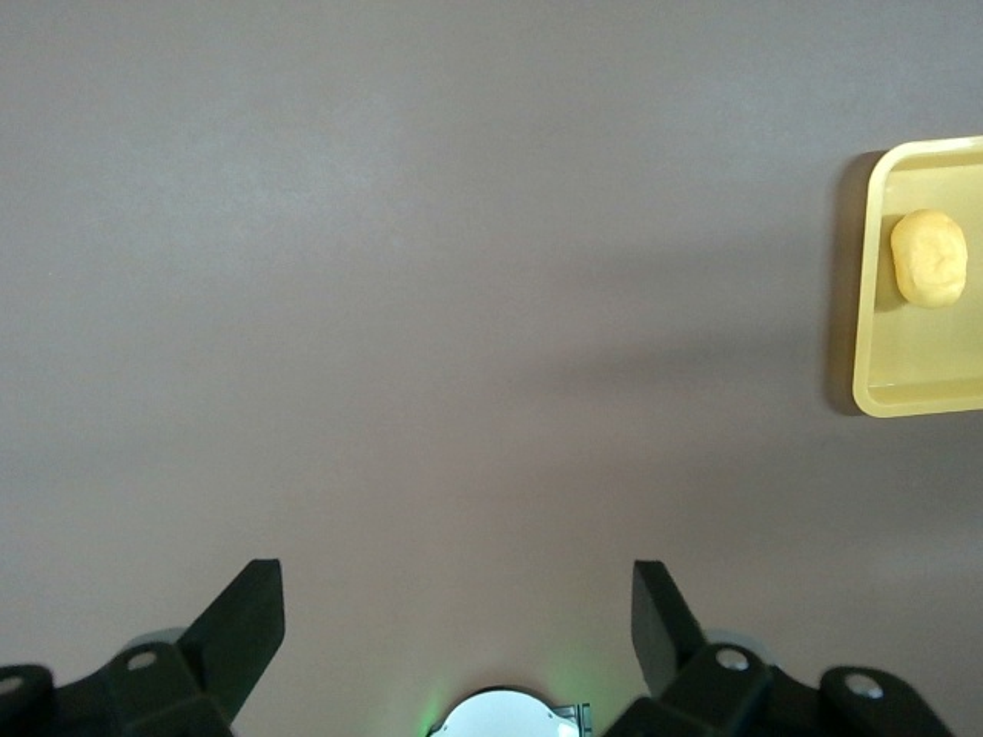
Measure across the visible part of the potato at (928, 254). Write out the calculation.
Actual size ≈ 8.9 cm
Edge pixels: (928, 211), (928, 307)
Apparent size = 307 - 211 = 96 px
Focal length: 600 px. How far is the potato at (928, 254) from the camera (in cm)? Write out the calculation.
Depth = focal length · actual size / apparent size = 600 · 8.9 / 96 = 55.6 cm
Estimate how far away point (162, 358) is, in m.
0.574
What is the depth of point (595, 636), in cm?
66.5
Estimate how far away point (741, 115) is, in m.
0.537
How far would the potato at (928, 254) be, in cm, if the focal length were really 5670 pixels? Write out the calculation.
Depth = focal length · actual size / apparent size = 5670 · 8.9 / 96 = 525.7 cm
